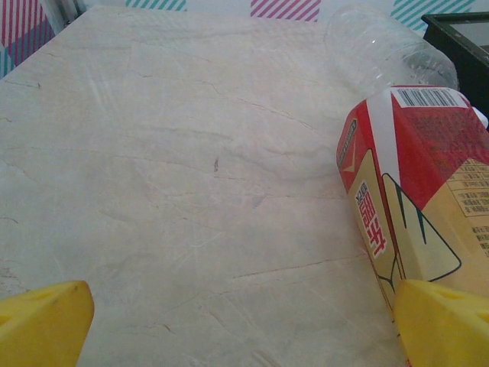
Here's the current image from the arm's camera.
To be level with the red-and-cream labelled bottle located at [420, 199], the gripper must still advance 1.5 in.
To aim directly at the red-and-cream labelled bottle located at [420, 199], the end effector must shift, in its own camera frame, up.
The lateral shift required before the jaws line up with the red-and-cream labelled bottle located at [420, 199] is 2.9 in right.
